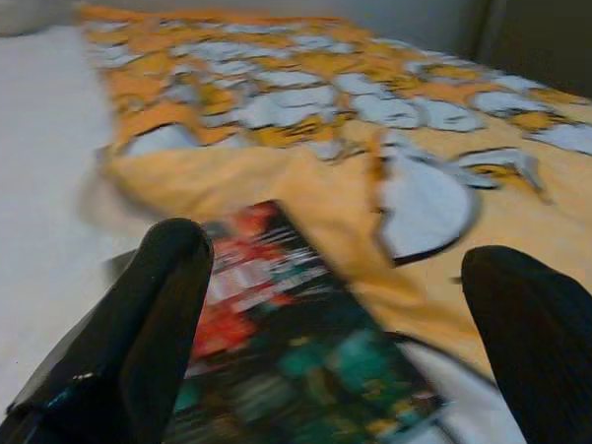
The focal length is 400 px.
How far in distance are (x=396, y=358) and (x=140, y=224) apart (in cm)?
23.3

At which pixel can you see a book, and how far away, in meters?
(293, 370), 0.215 meters

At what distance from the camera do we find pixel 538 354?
0.073 m

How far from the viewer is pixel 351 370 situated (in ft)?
0.700

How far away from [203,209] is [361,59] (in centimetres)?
62.5

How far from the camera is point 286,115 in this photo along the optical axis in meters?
0.535

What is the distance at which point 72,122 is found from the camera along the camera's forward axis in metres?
0.504

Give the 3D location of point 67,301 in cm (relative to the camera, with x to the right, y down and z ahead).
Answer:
(-15.1, 5.3, 26.7)

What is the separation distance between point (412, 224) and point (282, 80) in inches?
18.89

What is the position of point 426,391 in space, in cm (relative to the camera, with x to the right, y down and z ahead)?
(6.7, 8.7, 20.4)

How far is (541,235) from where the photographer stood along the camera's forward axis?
28.3 cm

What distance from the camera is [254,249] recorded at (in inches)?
11.24

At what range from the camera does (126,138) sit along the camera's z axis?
1.298ft

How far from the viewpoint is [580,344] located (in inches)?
2.43

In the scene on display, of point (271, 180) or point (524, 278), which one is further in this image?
point (271, 180)

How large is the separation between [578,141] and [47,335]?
2.014 ft

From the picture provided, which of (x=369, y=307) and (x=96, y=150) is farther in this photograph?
(x=96, y=150)
